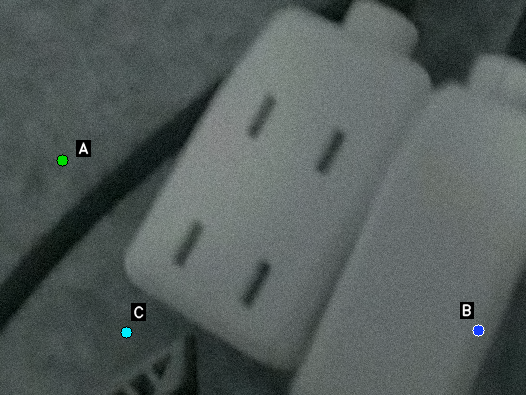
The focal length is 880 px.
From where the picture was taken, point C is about 14.8 cm away.
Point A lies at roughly 15.7 cm from the camera.
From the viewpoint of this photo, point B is 11.3 cm away.
